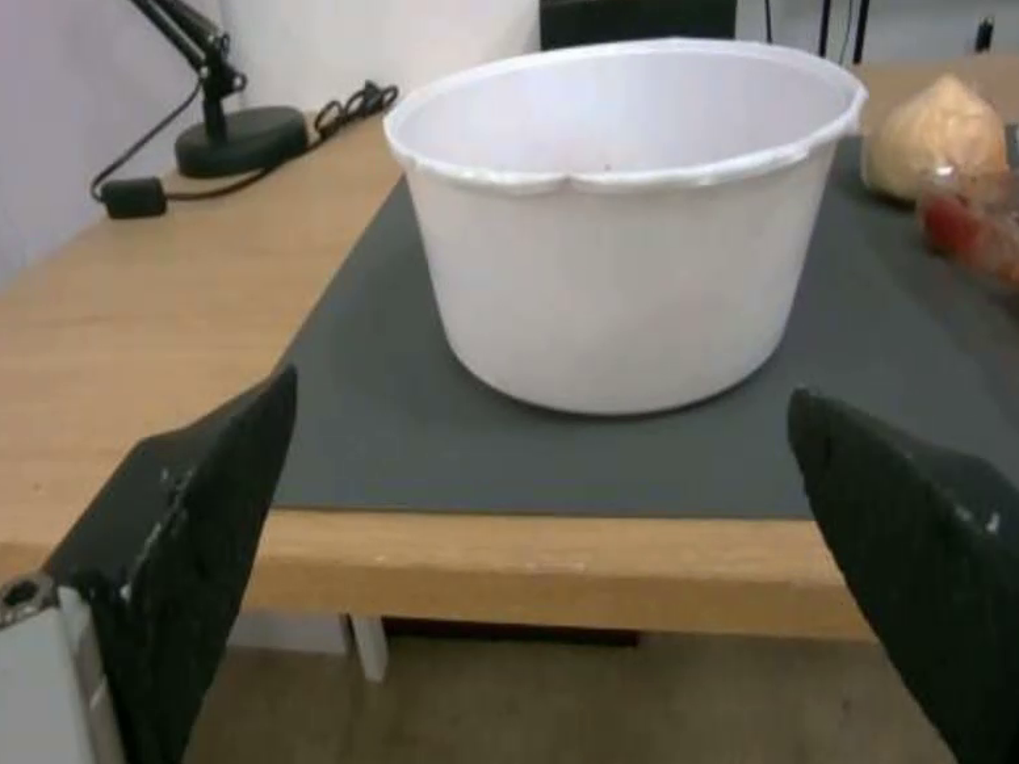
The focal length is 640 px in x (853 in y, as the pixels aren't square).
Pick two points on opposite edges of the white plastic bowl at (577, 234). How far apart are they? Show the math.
Real size ≈ 17.2 cm
Edges: (426, 254), (820, 203)
Size in pixels = √((820 - 426)² + (254 - 203)²) = 397 px
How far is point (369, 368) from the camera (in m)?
0.344
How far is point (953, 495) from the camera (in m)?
0.084
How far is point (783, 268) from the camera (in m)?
0.273
